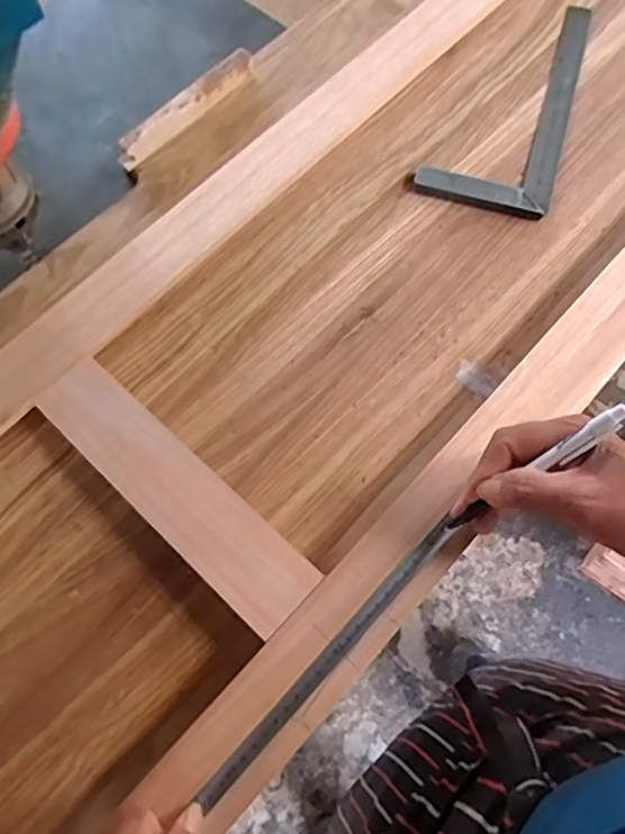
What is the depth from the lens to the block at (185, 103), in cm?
64.3
